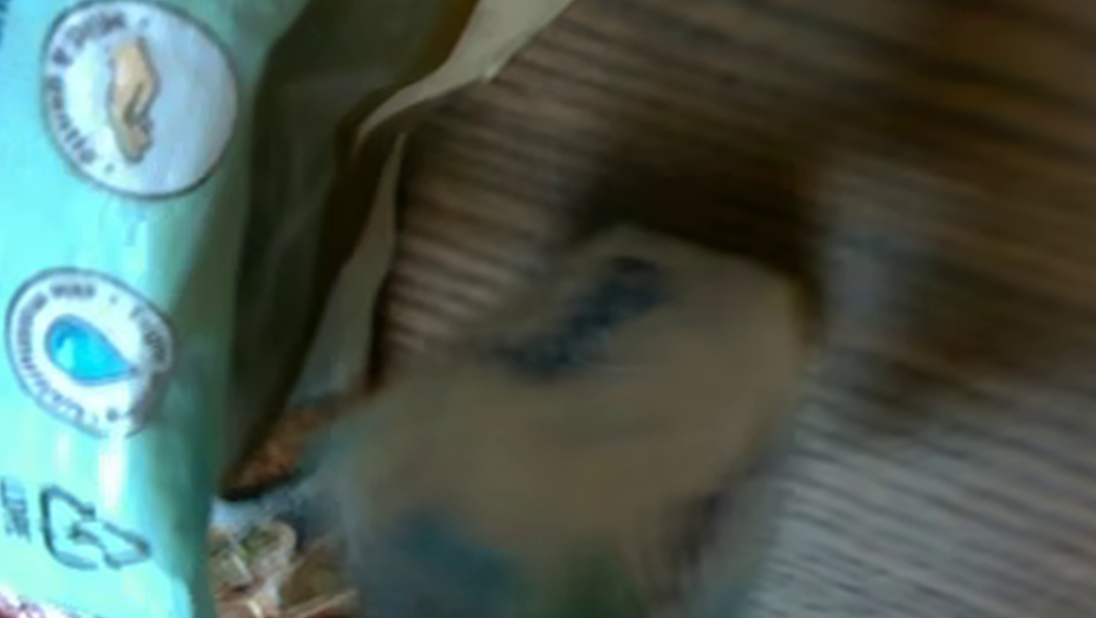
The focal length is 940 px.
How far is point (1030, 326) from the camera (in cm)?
9.6
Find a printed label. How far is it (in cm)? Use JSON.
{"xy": [91, 338], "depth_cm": 6.8}
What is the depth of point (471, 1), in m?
0.09
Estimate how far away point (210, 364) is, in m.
0.07
